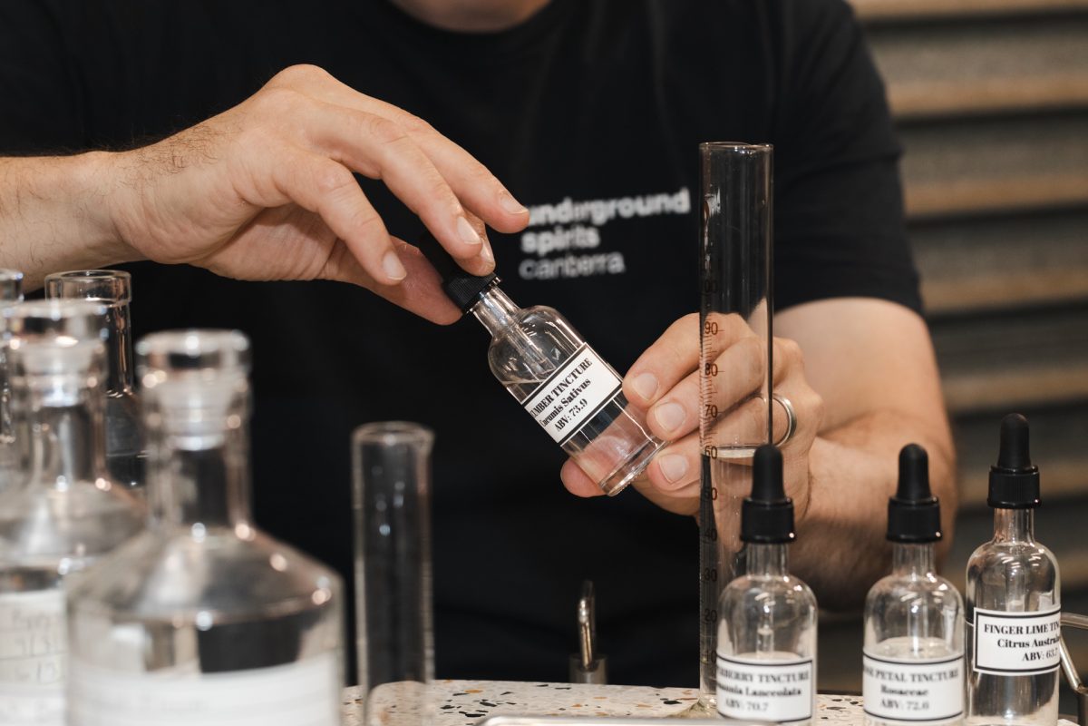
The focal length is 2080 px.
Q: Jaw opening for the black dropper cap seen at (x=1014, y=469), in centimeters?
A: around 1.9cm
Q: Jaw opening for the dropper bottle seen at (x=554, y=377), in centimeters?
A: around 4.0cm
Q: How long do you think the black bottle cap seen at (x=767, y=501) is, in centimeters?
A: around 3.6cm
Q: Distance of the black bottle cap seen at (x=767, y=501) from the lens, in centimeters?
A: around 75.2cm
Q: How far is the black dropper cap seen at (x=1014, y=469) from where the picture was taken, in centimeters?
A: around 80.2cm
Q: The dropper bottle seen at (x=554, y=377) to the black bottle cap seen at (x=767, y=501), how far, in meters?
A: around 0.131m
